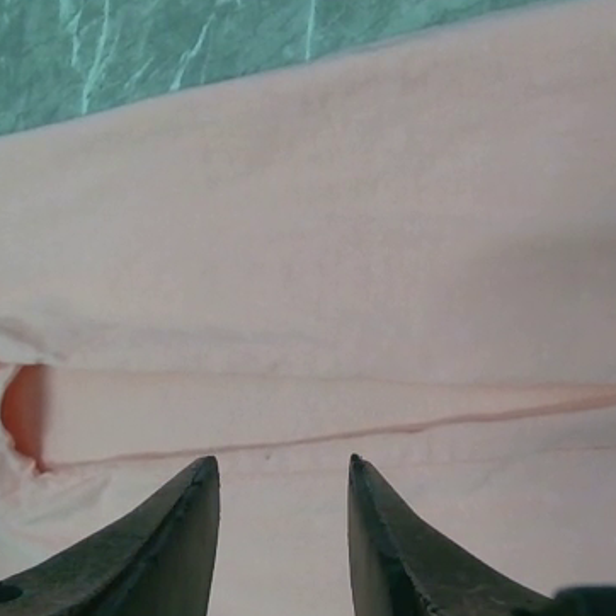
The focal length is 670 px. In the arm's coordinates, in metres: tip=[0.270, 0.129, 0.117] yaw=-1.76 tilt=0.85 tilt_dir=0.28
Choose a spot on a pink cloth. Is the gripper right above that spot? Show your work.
Pink cloth: at (507, 256)
Going straight down, the gripper lands at: (428, 409)
Offset right in the image ~ 0.026 m
Offset up in the image ~ 0.054 m
Image right, in the arm's axes = (cos(yaw), sin(yaw)) = (cos(-1.76), sin(-1.76)) = (-0.188, -0.982)
Image up, in the arm's axes = (-sin(yaw), cos(yaw)) = (0.982, -0.188)
Move = offset right * image right + offset up * image up = 0.026 * (-0.188, -0.982) + 0.054 * (0.982, -0.188) = (0.048, -0.036) m
Goal = tip + move = (0.270, 0.129) + (0.048, -0.036) = (0.318, 0.093) m
Distance to move = sqrt(0.048**2 + (-0.036)**2) = 0.060 m
Lined up (within 0.02 m)? 0.060 >= 0.02, so no
